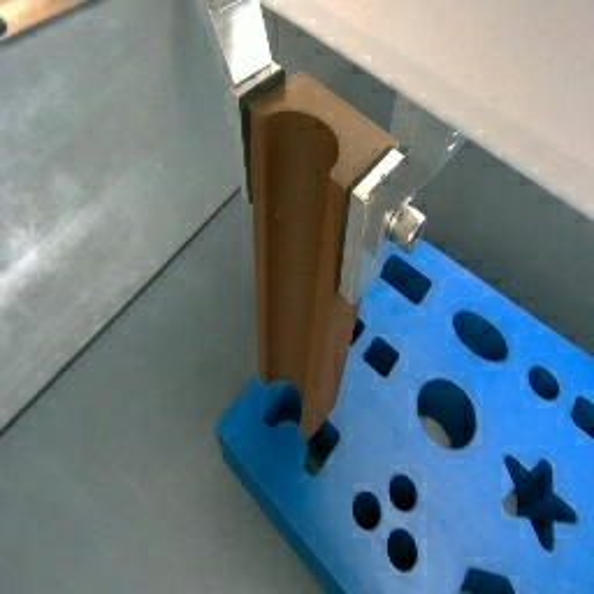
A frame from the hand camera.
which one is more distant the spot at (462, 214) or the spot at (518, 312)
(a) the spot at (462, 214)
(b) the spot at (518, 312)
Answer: (a) the spot at (462, 214)
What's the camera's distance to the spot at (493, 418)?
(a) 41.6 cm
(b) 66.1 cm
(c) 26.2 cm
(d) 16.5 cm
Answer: (c) 26.2 cm
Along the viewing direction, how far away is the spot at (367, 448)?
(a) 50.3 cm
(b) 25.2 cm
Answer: (b) 25.2 cm
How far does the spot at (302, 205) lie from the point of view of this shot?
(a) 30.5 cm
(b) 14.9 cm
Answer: (b) 14.9 cm
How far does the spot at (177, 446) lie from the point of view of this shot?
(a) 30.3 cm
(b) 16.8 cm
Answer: (a) 30.3 cm
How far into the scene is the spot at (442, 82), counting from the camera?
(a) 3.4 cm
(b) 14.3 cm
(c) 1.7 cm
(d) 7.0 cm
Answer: (d) 7.0 cm
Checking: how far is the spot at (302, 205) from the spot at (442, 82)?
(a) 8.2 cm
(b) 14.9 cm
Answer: (a) 8.2 cm
